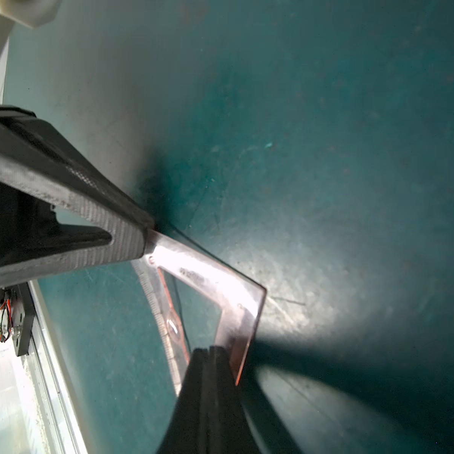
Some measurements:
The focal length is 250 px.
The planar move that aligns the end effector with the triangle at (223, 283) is 6 mm right and 24 mm up.
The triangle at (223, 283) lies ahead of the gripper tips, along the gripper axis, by 17 mm.
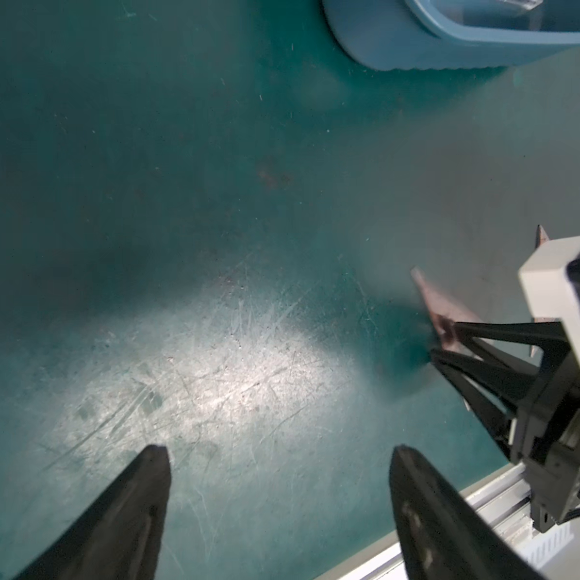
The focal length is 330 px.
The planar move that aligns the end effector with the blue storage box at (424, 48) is 78 mm right and 115 mm up.
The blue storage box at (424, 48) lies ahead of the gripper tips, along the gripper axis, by 150 mm.
